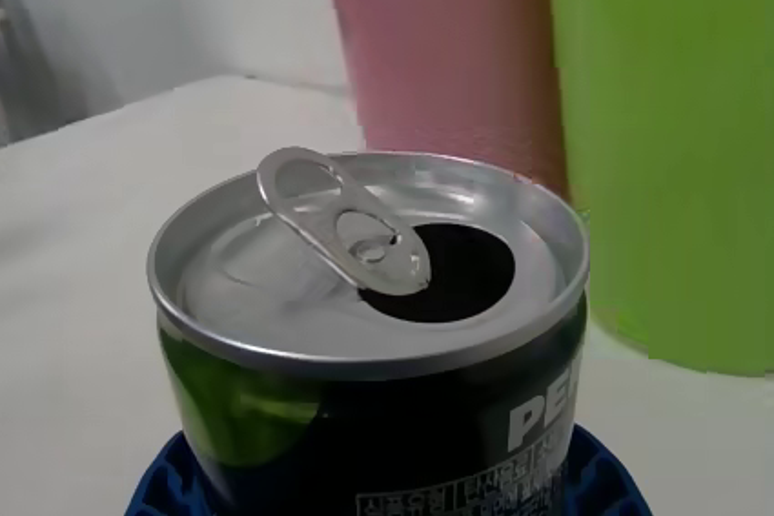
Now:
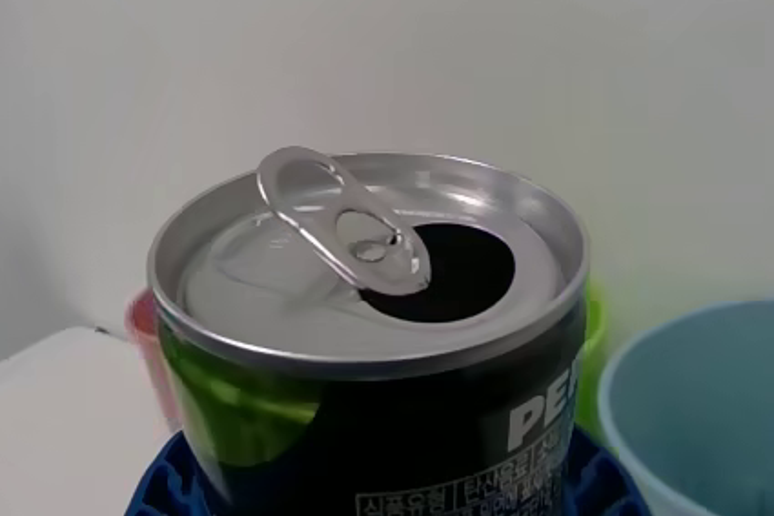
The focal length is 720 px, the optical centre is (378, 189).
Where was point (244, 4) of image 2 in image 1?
out of view
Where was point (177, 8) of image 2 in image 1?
out of view
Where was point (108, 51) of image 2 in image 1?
out of view
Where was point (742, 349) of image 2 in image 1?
out of view
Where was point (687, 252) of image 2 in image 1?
out of view
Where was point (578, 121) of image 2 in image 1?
out of view
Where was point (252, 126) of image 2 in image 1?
out of view
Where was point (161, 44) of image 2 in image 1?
out of view
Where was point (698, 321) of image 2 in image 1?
out of view
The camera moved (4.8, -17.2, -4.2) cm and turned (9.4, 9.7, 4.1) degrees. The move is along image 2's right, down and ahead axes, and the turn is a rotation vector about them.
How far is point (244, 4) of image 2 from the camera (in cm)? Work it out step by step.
Match in image 1: out of view, so can't triangulate
Estimated depth ≈ 60.2 cm
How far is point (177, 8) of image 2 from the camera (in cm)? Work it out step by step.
Match in image 1: out of view, so can't triangulate
Estimated depth ≈ 65.8 cm
